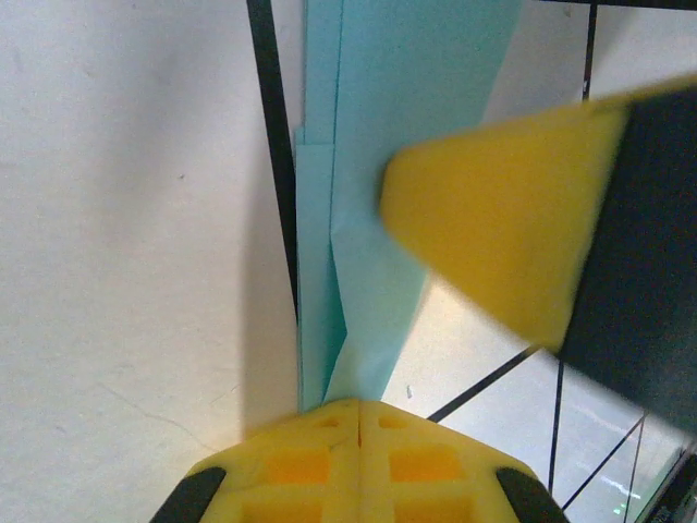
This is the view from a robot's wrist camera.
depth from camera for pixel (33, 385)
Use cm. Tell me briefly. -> I'd say 5.7 centimeters.
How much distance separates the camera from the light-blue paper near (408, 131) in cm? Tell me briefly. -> Somewhere near 8.5 centimeters.
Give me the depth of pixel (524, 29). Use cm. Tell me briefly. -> 10.0 centimeters.
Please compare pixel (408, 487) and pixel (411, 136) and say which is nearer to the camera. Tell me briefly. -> Pixel (408, 487) sits closer.
